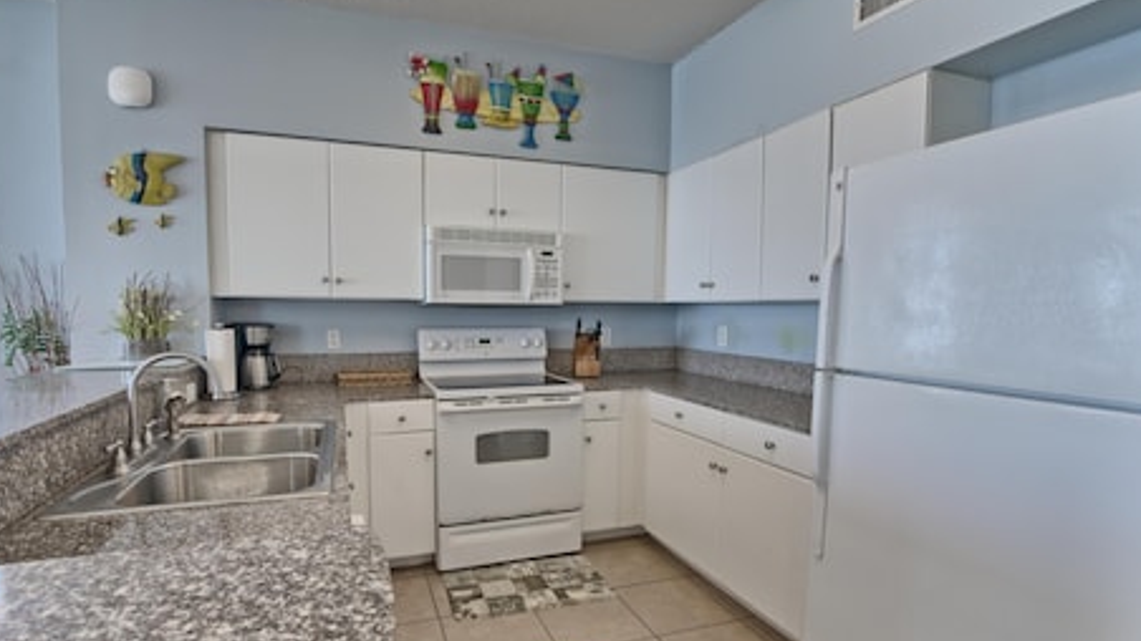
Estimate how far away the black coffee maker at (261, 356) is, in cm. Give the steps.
Endpoints: (256, 322), (262, 390)
Real size ≈ 31.9 cm
Size in the image = sqrt((262 - 256)^2 + (390 - 322)^2) = 68 px
Focal length ≈ 610 px
Distance from the camera = focal length * real size / size in the image = 610 * 31.9 / 68 = 286.2 cm
